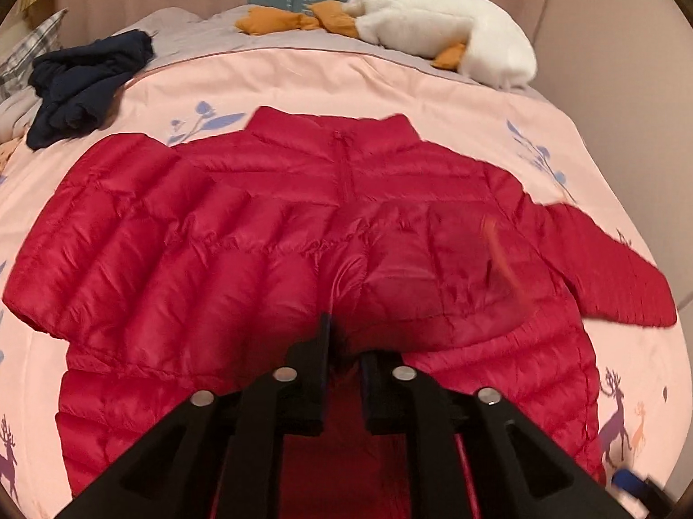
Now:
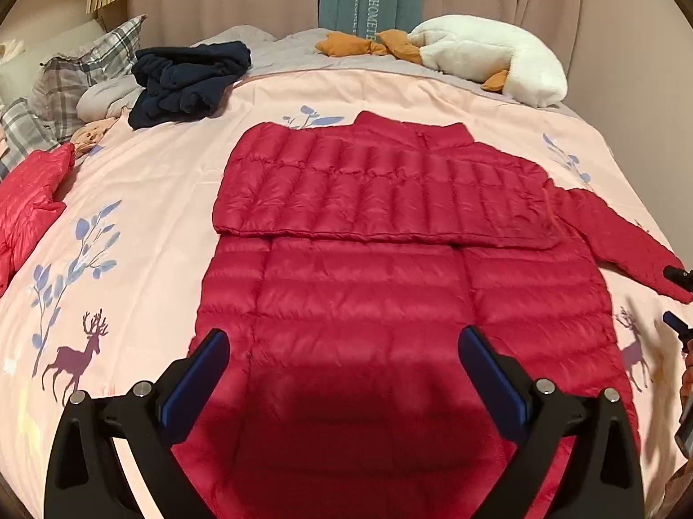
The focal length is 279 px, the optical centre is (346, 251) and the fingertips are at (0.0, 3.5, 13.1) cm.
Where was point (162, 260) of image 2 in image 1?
[32, 357]
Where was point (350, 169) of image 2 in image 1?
[200, 230]
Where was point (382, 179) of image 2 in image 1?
[248, 257]
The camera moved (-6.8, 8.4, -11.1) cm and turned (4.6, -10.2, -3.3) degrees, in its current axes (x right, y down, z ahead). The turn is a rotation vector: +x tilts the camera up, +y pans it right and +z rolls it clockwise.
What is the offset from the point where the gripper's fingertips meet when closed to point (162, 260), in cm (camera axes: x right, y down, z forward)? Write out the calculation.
Match in image 1: (32, 357)
Lens distortion: too large to triangulate
Depth by eye ≈ 26.4 cm
Right of the camera ≈ -20.7 cm
Down from the camera ≈ 1.0 cm
Offset = (right, down, depth) − fingertips = (-20.7, 1.0, 26.4) − (0.0, 3.5, 13.1) = (-20.7, -2.5, 13.3) cm
Would closing now pinch that exact spot? no
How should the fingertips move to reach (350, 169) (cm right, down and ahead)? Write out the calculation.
Match in image 1: (200, 230)
Lens distortion: too large to triangulate
Depth by eye ≈ 28.9 cm
Right of the camera ≈ 0.5 cm
Down from the camera ≈ -8.8 cm
Offset = (right, down, depth) − fingertips = (0.5, -8.8, 28.9) − (0.0, 3.5, 13.1) = (0.5, -12.3, 15.8) cm
Would closing now pinch that exact spot? no
